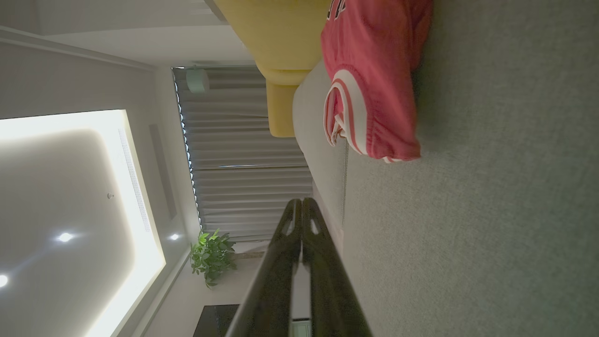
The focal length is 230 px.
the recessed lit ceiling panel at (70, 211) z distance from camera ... 201.9 centimetres
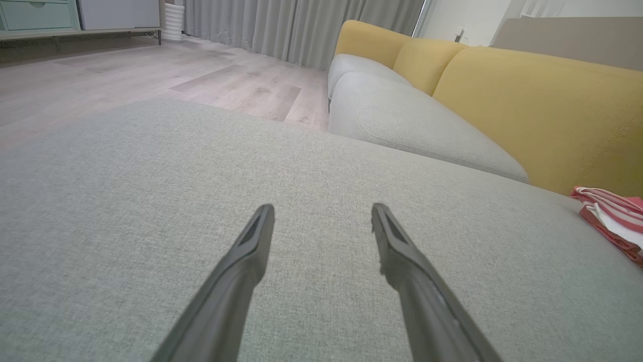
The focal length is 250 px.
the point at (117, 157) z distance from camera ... 24.8 centimetres
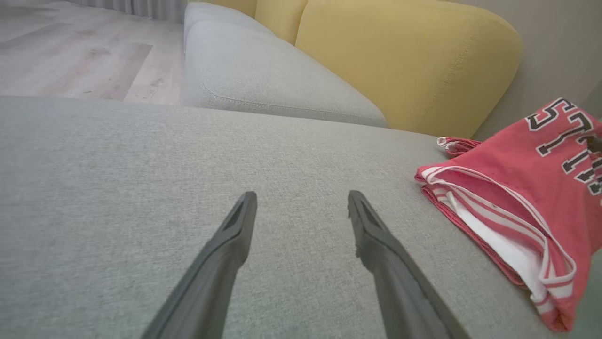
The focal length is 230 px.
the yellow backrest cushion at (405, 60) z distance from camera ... 69.8 centimetres
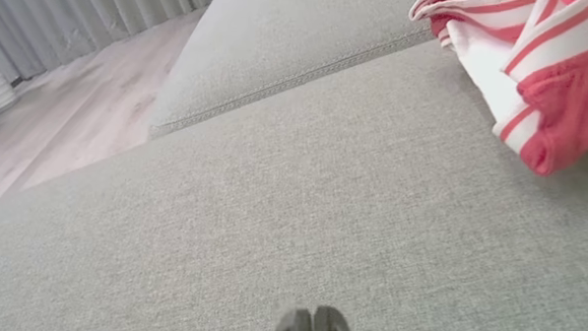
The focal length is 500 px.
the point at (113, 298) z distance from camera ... 24.5 centimetres
